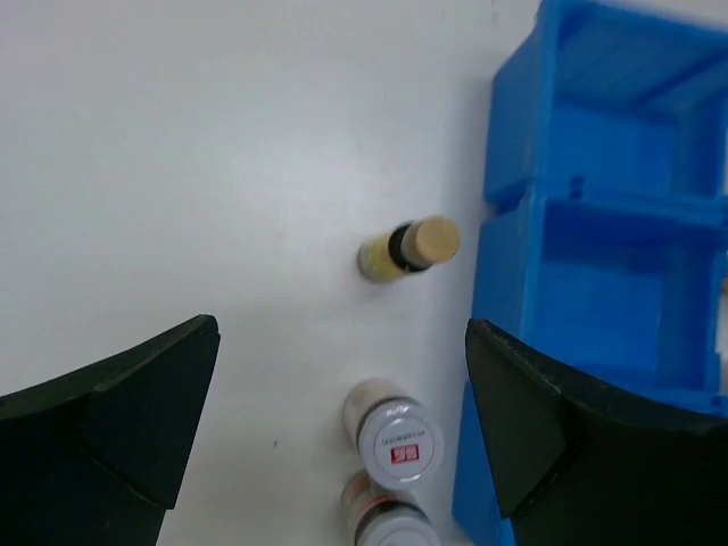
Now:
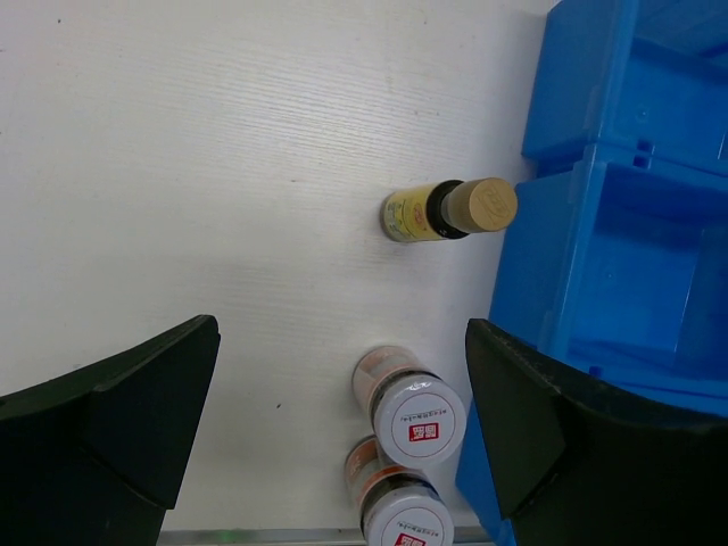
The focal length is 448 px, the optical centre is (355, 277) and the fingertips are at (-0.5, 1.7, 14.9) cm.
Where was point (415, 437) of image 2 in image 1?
[397, 459]
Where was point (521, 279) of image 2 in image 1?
[488, 308]
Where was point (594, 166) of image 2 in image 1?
[534, 201]
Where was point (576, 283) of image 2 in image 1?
[529, 306]
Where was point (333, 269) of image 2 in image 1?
[319, 311]
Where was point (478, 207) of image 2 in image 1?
[424, 240]
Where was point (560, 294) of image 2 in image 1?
[516, 316]
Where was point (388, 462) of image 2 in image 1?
[377, 489]
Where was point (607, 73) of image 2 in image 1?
[535, 123]
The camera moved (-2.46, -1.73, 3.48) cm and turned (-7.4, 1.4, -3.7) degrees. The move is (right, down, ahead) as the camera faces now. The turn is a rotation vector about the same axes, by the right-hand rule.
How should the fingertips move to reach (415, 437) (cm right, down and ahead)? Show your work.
Same point in image 1: (397, 459)
Lens distortion: small
With the camera's turn undone = (397, 459) rotated by (7.4, -1.4, 3.7) degrees = (375, 396)
Parallax in y = 396 − 437 = -41 px
Pixels from centre = 396 − 277 = 119 px
Depth = (focal length × move down − pixels from centre × move ahead) / parallax = (448 × (-1.73) − 119 × 3.48) / (-41) = (-775.04 − 414.12) / (-41) = -1189.16 / (-41) = 29.0 cm
Right of the camera = (x − centre x) × depth / focal length = (415 − 355) × 29.0 / 448 = 3.9 cm
Down from the camera = (y − centre y) × depth / focal length = (437 − 277) × 29.0 / 448 = 10.4 cm
From the fingertips = (right, down, depth) − fingertips = (3.9, 10.4, 29.0) − (-0.5, 1.7, 14.9) = (4.4, 8.7, 14.1) cm
Between the fingers? no
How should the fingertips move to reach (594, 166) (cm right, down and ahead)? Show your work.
Same point in image 1: (534, 201)
Lens distortion: small
With the camera's turn undone = (534, 201) rotated by (7.4, -1.4, 3.7) degrees = (533, 153)
Parallax in x = 533 − 594 = -61 px
Pixels from centre = 533 − 355 = 178 px
Depth = (focal length × move right − pixels from centre × move ahead) / parallax = (448 × (-2.46) − 178 × 3.48) / (-61) = (-1102.08 − 619.44) / (-61) = -1721.52 / (-61) = 28.2 cm
Right of the camera ≈ 15.2 cm
Down from the camera ≈ -7.0 cm
From the fingertips = (right, down, depth) − fingertips = (15.2, -7.0, 28.2) − (-0.5, 1.7, 14.9) = (15.7, -8.7, 13.3) cm
Between the fingers? no
